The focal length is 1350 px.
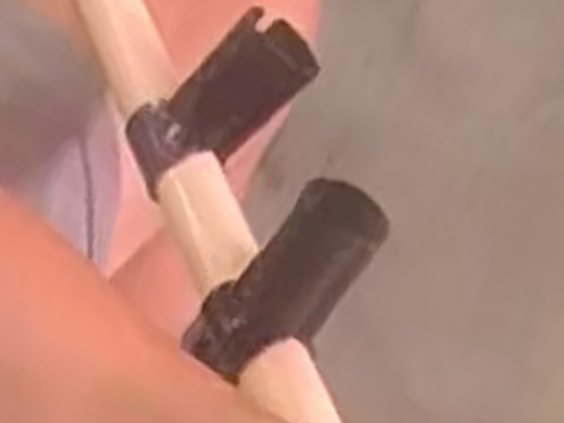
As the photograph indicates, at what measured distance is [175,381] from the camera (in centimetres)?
37.5

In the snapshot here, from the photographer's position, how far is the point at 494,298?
1.061 m

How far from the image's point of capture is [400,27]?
1.240 m

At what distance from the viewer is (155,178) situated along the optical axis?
517mm

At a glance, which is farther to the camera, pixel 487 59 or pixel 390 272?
pixel 487 59

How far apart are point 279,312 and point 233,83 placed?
0.339 feet

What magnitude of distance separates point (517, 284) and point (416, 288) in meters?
0.080

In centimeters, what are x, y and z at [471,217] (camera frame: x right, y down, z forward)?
(15.6, 0.5, 111.3)

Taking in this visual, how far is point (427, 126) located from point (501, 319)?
0.205 metres

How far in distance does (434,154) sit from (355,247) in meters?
0.729

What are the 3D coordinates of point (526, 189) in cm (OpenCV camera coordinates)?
(20.3, -1.8, 113.0)

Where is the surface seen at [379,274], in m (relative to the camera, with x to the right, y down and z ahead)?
(0.078, 0.050, 1.081)

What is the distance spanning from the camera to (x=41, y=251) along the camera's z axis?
0.392 m

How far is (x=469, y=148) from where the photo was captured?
1.155 meters

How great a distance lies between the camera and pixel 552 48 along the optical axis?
1187mm

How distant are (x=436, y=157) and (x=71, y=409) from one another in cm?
81.3

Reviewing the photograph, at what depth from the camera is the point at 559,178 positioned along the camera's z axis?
1.134m

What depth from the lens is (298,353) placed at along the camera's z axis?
18.41 inches

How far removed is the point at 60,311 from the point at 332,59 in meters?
0.866
